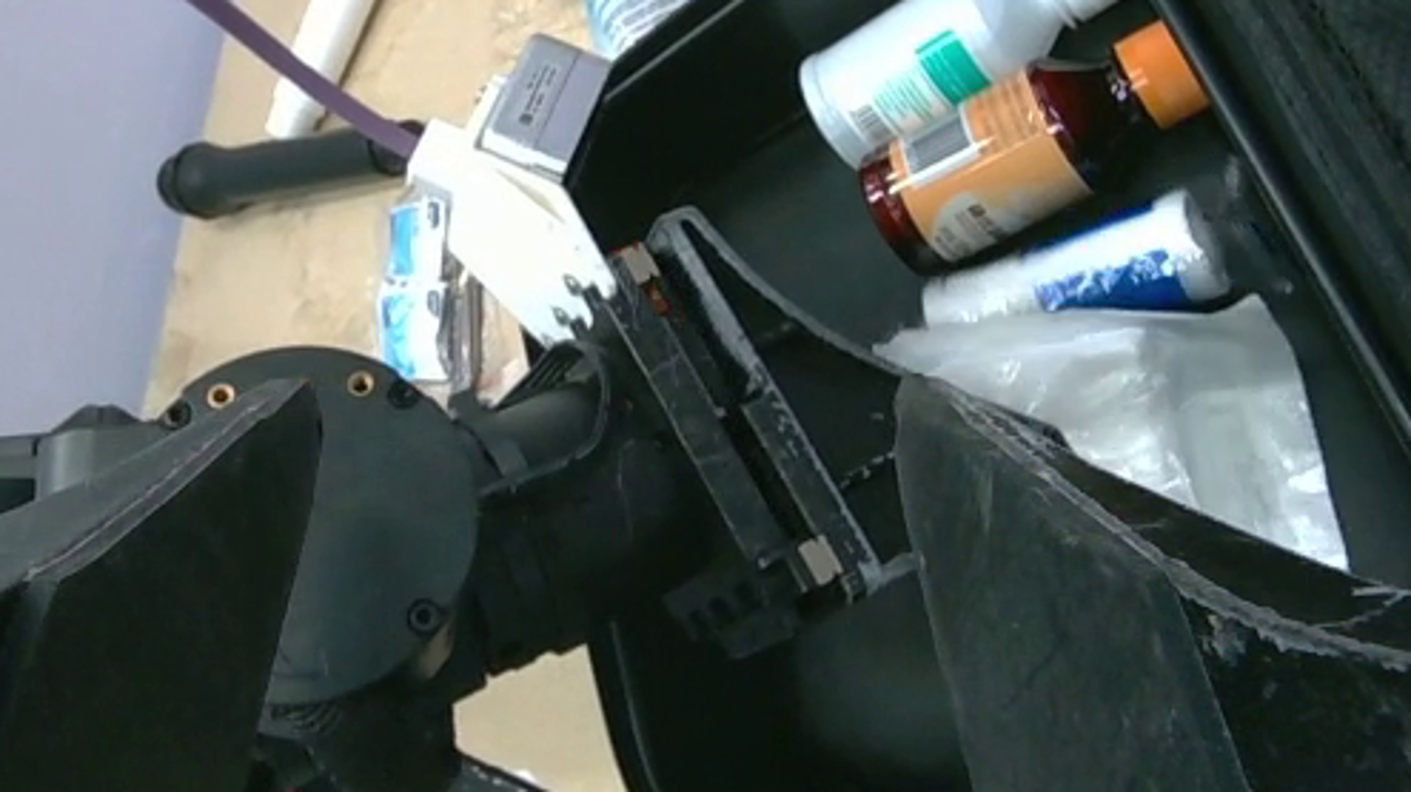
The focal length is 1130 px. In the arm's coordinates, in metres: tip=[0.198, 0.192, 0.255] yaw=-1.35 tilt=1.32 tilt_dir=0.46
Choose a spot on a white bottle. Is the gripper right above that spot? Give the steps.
White bottle: pixel (944, 55)
Spot straight below the gripper: (1186, 549)
Error right in the picture ≈ -0.030 m
Error up in the picture ≈ 0.147 m
Picture right, in the arm's axes = (cos(yaw), sin(yaw)) = (cos(-1.35), sin(-1.35)) = (0.219, -0.976)
Picture up, in the arm's axes = (-sin(yaw), cos(yaw)) = (0.976, 0.219)
Move = error right × picture right + error up × picture up = -0.030 × (0.219, -0.976) + 0.147 × (0.976, 0.219) = (0.137, 0.061) m
New position = tip + move = (0.198, 0.192) + (0.137, 0.061) = (0.335, 0.253) m
Distance to move = √(0.137² + 0.061²) = 0.150 m
Lined up (within 0.02 m)? 0.150 ≥ 0.02, so no
